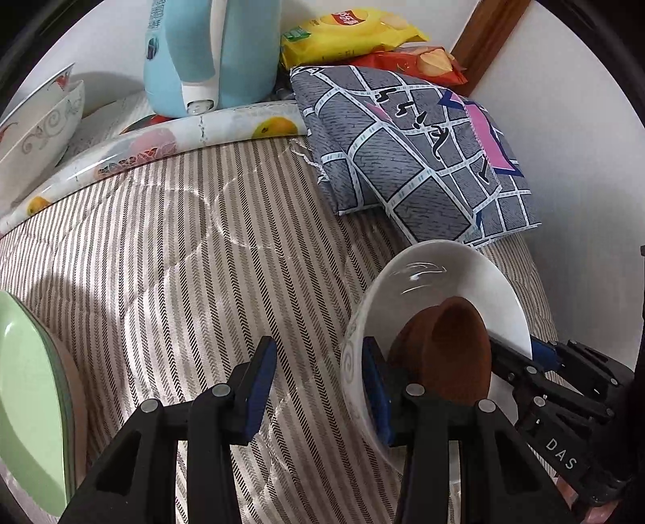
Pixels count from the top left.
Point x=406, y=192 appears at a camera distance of 132 millimeters.
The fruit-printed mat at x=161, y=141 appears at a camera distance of 143 millimeters.
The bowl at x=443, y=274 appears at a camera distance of 128 millimeters.
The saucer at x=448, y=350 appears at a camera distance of 109 millimeters.
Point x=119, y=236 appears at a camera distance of 134 millimeters.
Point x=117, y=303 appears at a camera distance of 120 millimeters.
